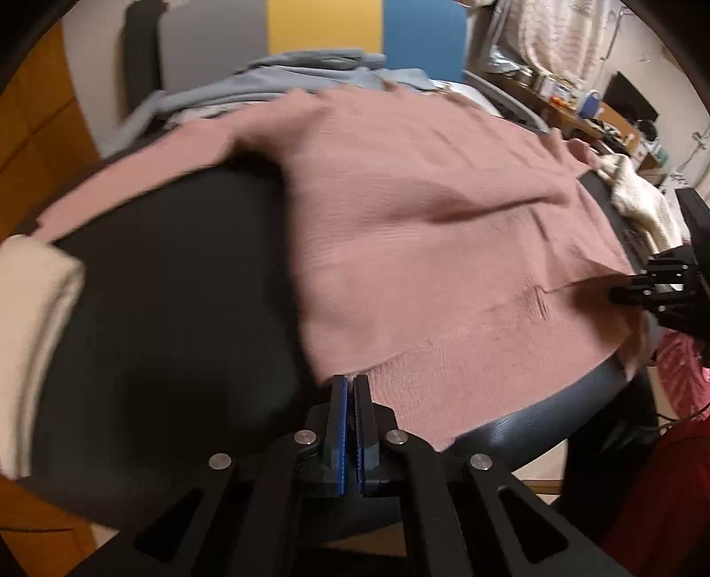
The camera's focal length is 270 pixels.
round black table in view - Yes
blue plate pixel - Not visible
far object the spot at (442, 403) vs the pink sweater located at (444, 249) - The pink sweater located at (444, 249)
